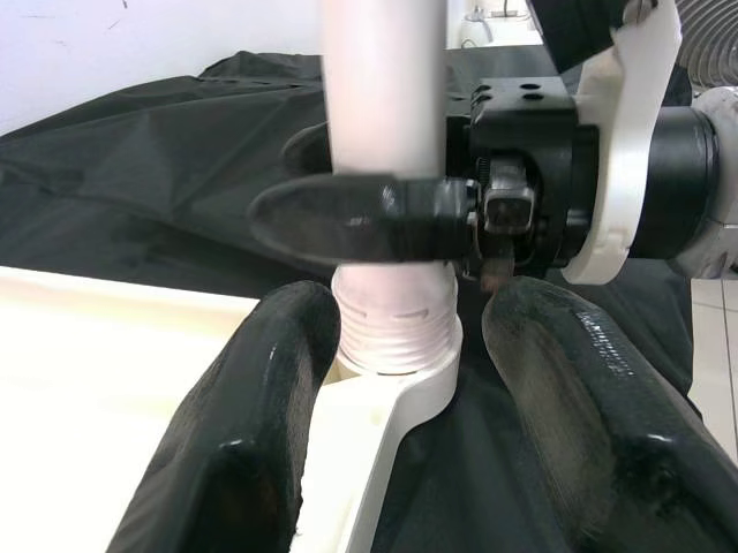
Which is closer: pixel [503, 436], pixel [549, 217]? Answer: pixel [549, 217]
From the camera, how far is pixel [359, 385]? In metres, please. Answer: ~0.196 m
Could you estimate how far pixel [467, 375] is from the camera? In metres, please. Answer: ~0.228 m
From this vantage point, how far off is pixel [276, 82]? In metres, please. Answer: ~0.602 m
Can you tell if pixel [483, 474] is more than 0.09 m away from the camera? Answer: yes
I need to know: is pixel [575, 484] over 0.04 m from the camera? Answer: yes
